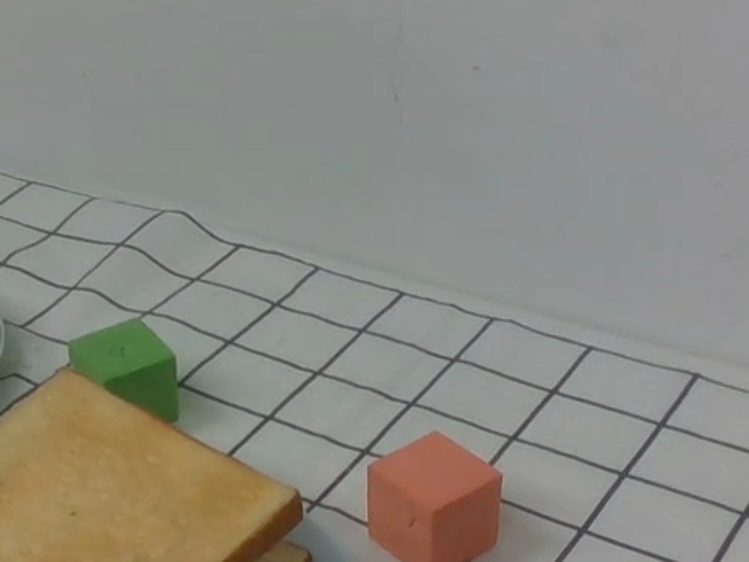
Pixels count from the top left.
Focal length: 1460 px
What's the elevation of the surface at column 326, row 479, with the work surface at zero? 0.0 inches
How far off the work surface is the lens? 14.3 inches
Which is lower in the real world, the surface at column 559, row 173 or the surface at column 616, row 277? The surface at column 616, row 277
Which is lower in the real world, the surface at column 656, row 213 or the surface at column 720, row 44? The surface at column 656, row 213
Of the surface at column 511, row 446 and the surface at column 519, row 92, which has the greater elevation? The surface at column 519, row 92
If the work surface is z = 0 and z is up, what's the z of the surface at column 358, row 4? 5.3 inches
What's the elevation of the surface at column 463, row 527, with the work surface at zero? 0.8 inches
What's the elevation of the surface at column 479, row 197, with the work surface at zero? 2.1 inches
